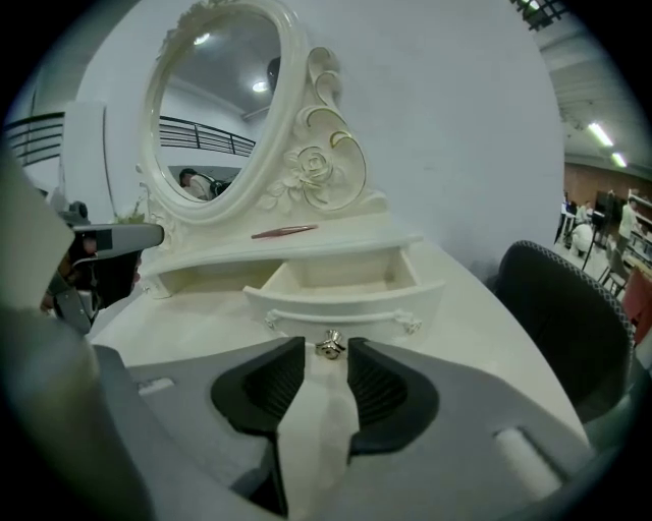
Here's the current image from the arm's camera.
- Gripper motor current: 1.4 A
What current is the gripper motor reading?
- 1.4 A
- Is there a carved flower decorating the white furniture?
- Yes, a carved rose.
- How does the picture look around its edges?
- The corners are dark and the view is curved, like a fisheye lens.
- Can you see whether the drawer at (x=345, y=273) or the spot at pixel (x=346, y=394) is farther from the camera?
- the drawer at (x=345, y=273)
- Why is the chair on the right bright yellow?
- It isn't yellow; it's black.
